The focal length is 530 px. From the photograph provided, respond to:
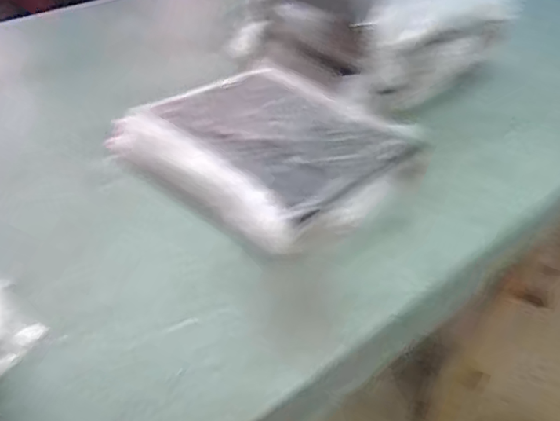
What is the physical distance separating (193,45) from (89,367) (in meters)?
1.35

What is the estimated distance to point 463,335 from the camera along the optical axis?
1.44m

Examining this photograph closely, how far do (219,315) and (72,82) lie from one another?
1.26 metres

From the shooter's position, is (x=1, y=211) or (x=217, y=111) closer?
(x=217, y=111)

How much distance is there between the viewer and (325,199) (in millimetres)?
679

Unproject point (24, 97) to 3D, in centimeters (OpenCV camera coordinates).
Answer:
(-76.1, -33.5, 156.6)

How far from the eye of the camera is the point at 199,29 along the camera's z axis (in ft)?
5.49

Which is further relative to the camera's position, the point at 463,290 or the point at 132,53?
the point at 132,53

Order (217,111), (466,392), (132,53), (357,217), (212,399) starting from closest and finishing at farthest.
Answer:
1. (212,399)
2. (357,217)
3. (217,111)
4. (466,392)
5. (132,53)

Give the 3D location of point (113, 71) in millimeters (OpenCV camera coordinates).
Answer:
(-525, -436, 1655)

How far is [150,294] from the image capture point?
64.0cm

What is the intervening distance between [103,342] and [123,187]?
307 millimetres

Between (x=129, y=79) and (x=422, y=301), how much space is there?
4.507 ft

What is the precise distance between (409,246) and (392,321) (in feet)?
0.39

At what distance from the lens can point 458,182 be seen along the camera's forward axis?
77.7 cm

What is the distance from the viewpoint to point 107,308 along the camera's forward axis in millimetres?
620

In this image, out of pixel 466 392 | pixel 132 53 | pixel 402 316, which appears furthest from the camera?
pixel 132 53

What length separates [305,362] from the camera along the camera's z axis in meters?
0.55

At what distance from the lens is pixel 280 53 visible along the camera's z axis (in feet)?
3.18

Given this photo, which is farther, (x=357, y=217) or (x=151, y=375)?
(x=357, y=217)

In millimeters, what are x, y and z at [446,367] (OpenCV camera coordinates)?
(461, 435, 1453)

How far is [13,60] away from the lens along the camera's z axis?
1.48 meters

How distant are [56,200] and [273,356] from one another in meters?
1.45
